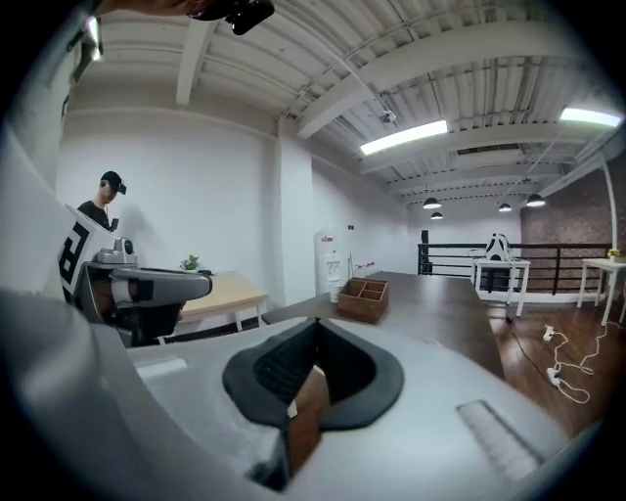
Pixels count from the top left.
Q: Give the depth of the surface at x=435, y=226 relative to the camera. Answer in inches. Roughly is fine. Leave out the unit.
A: 171
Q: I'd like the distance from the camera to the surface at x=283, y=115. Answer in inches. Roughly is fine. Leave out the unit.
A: 63
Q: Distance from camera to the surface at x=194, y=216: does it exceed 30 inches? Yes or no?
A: yes
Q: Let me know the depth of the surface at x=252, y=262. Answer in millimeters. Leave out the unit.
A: 1676
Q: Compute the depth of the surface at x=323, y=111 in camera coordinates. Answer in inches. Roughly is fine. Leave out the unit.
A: 51
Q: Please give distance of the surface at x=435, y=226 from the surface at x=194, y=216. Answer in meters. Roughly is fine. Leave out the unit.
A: 6.34
